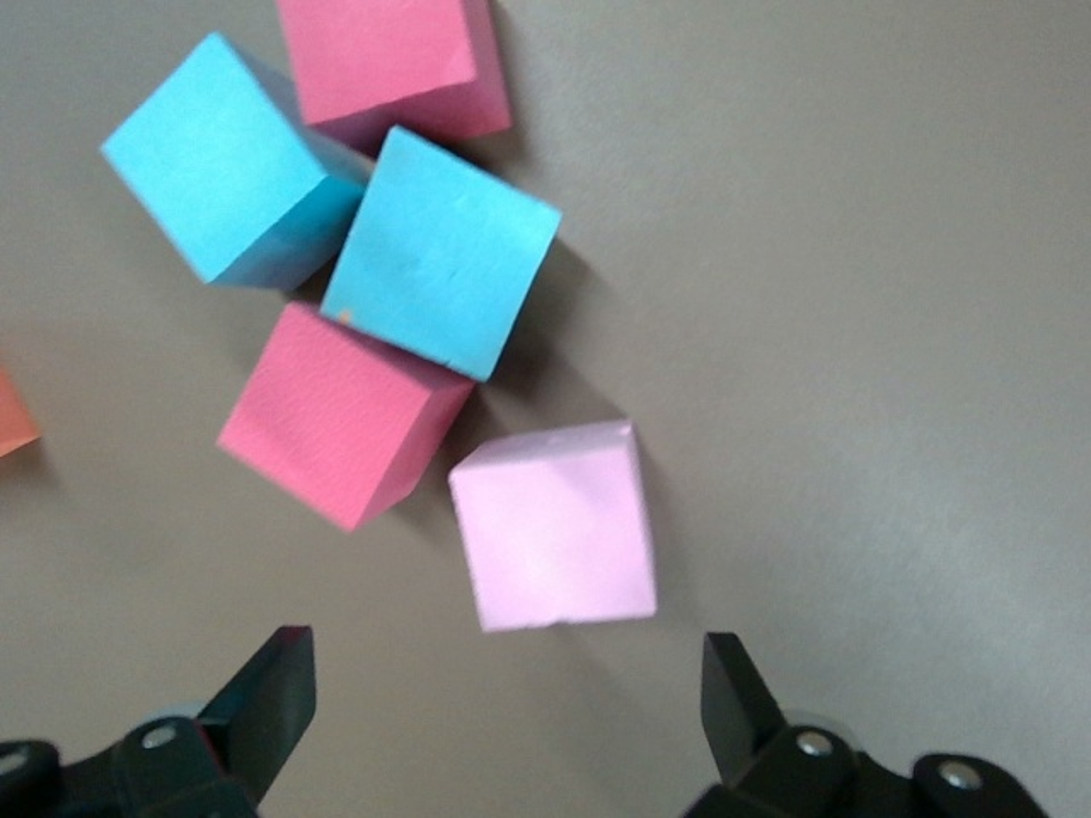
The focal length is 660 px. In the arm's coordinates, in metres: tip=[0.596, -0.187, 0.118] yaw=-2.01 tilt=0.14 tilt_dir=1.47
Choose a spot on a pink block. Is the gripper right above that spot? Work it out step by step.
Pink block: at (558, 525)
Going straight down, the gripper lands at: (545, 572)
Offset right in the picture ~ 0.005 m
Offset up in the picture ~ 0.017 m
Picture right, in the arm's axes = (cos(yaw), sin(yaw)) = (cos(-2.01), sin(-2.01)) = (-0.425, -0.905)
Picture up, in the arm's axes = (-sin(yaw), cos(yaw)) = (0.905, -0.425)
Move = offset right * picture right + offset up * picture up = 0.005 * (-0.425, -0.905) + 0.017 * (0.905, -0.425) = (0.013, -0.012) m
New position = tip + move = (0.596, -0.187) + (0.013, -0.012) = (0.609, -0.199) m
Distance to move = sqrt(0.013**2 + (-0.012)**2) = 0.018 m
Lined up (within 0.02 m)? 0.018 < 0.02, so yes
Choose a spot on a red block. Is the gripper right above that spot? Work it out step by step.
Red block: at (341, 418)
Going straight down, the gripper lands at: (545, 572)
Offset right in the picture ~ -0.070 m
Offset up in the picture ~ 0.053 m
Picture right, in the arm's axes = (cos(yaw), sin(yaw)) = (cos(-2.01), sin(-2.01)) = (-0.425, -0.905)
Picture up, in the arm's axes = (-sin(yaw), cos(yaw)) = (0.905, -0.425)
Move = offset right * picture right + offset up * picture up = -0.070 * (-0.425, -0.905) + 0.053 * (0.905, -0.425) = (0.078, 0.041) m
New position = tip + move = (0.596, -0.187) + (0.078, 0.041) = (0.674, -0.146) m
Distance to move = sqrt(0.078**2 + 0.041**2) = 0.088 m
Lined up (within 0.02 m)? 0.088 >= 0.02, so no
